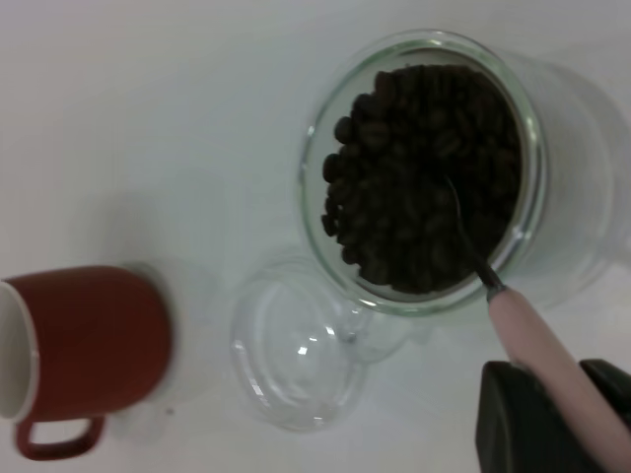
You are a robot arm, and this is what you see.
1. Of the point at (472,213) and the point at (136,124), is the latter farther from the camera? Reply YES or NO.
YES
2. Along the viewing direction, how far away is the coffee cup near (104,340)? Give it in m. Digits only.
0.345
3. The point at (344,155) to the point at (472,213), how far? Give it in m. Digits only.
0.048
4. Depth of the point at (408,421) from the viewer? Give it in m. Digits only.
0.280
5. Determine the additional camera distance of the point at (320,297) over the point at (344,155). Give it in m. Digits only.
0.106
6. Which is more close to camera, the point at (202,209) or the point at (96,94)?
point at (202,209)
